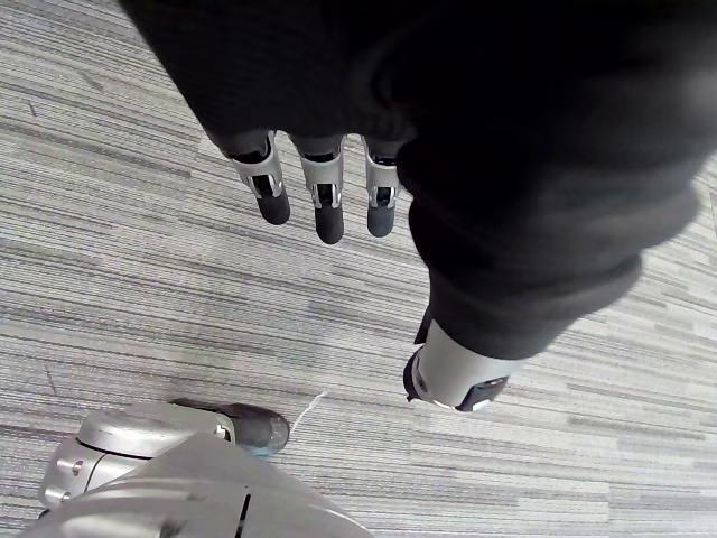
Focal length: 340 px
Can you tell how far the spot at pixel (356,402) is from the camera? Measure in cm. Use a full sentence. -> The spot at pixel (356,402) appears at a camera distance of 59.7 cm.
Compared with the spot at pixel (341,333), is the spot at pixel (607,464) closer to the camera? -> no
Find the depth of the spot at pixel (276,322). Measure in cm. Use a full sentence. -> Judging by eye, the spot at pixel (276,322) is 57.5 cm from the camera.
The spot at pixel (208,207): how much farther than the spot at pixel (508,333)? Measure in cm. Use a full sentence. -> In this image, the spot at pixel (208,207) is behind the spot at pixel (508,333) by roughly 49.0 cm.
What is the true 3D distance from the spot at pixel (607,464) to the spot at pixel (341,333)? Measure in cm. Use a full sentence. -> distance from the spot at pixel (607,464) to the spot at pixel (341,333) is roughly 68.7 cm
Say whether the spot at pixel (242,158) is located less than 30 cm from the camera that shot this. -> yes
